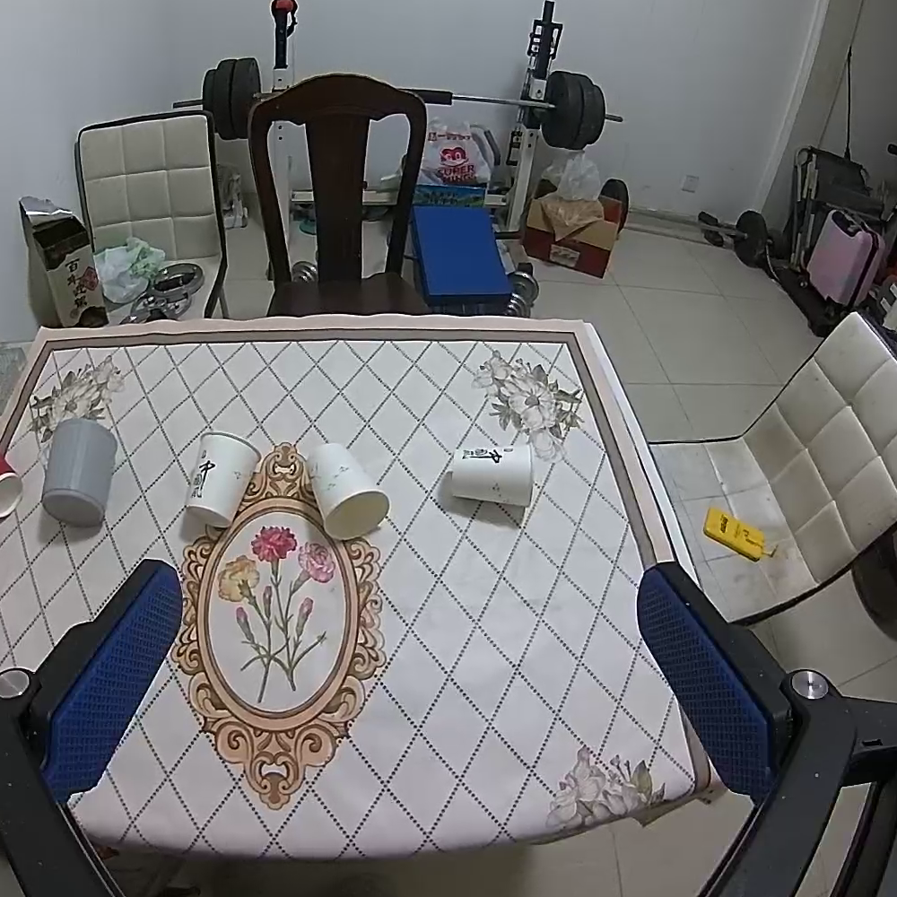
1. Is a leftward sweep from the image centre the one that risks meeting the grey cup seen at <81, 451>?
yes
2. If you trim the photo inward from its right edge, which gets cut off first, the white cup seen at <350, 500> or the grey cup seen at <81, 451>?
the white cup
